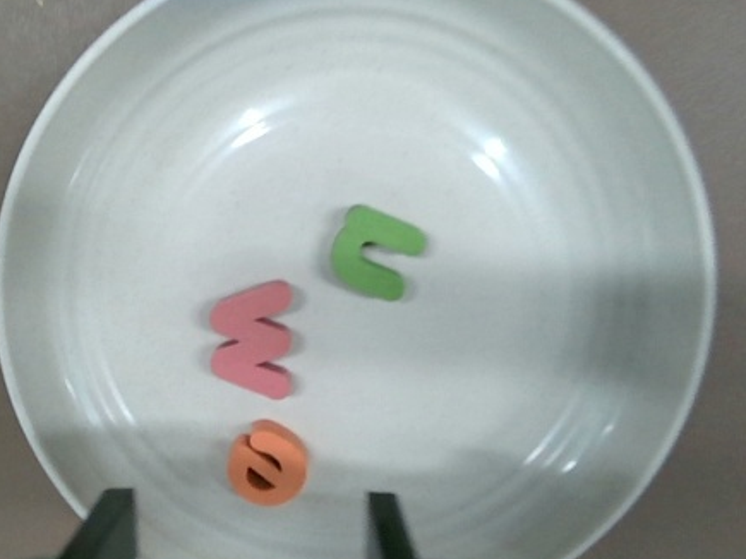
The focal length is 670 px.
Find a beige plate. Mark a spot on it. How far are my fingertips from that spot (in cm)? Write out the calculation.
Where the fingertips would meet: at (253, 527), depth ≈ 16.4 cm
Beige plate: at (549, 129), depth ≈ 18.4 cm
Ahead = object depth − fingertip depth = 18.4 − 16.4 = 2.0 cm
Right of the fingertips ≈ 8.1 cm
Down from the fingertips ≈ -10.3 cm
Total distance = √(ahead² + right² + down²) = √(2.0² + 8.1² + (-10.3)²) = 13.3 cm
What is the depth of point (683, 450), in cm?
21.5
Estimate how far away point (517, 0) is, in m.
0.167
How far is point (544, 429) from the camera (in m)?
0.206
